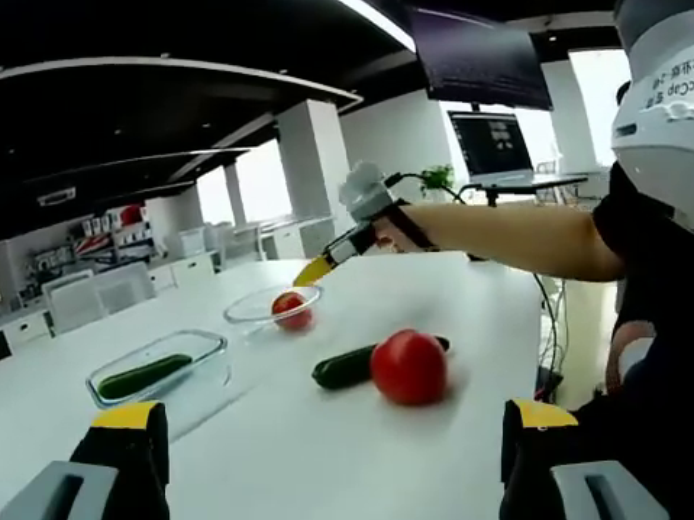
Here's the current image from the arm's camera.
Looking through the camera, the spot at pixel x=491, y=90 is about 78.9 centimeters away.
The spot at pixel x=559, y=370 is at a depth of 119.3 centimeters.
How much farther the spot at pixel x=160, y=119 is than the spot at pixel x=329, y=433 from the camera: 320.4 centimeters.
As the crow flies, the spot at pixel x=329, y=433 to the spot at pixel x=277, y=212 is 544.0 centimeters.
